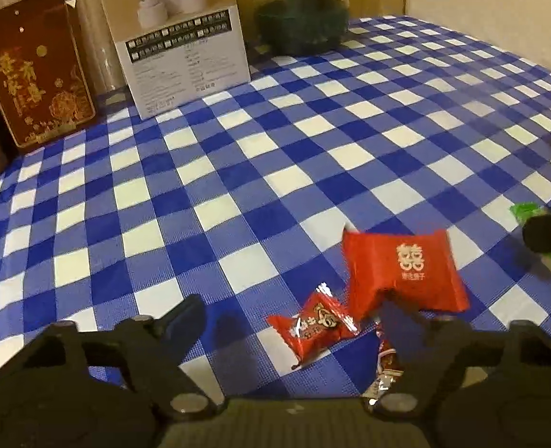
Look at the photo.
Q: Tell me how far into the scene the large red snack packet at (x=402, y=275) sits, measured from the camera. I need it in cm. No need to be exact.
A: 16 cm
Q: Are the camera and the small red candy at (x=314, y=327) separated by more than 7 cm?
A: yes
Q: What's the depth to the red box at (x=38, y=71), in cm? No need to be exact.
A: 29 cm
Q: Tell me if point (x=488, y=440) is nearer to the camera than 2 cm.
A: no
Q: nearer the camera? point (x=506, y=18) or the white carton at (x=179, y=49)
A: the white carton at (x=179, y=49)
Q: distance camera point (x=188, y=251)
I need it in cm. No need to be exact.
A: 21 cm
